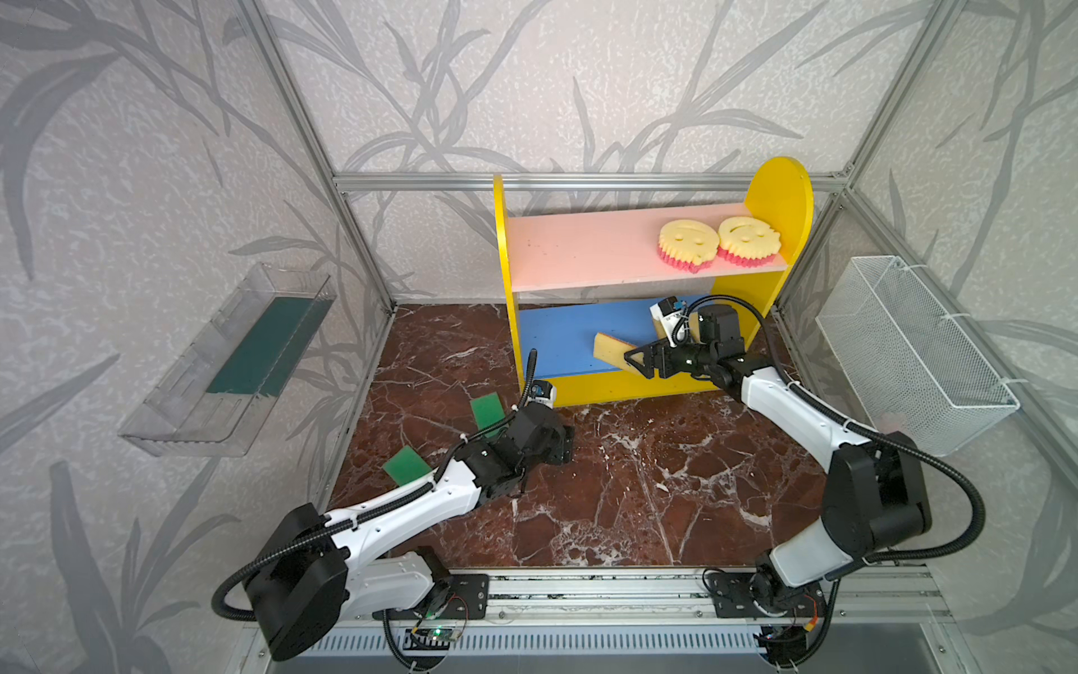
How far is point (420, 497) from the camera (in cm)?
50.0
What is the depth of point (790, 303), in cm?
124.5
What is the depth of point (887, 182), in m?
0.88
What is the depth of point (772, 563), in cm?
65.7
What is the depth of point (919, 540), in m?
0.80
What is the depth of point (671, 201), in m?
1.04
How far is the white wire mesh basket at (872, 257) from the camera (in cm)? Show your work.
Edges: (848, 259), (896, 255)
Physical size ≈ 9.7 cm
Size in pixels = √((896 − 848)² + (259 − 255)²) = 48 px
Focal length ≈ 410 px
Distance from the camera = focal length × physical size / size in pixels = 410 × 9.7 / 48 = 82.9 cm
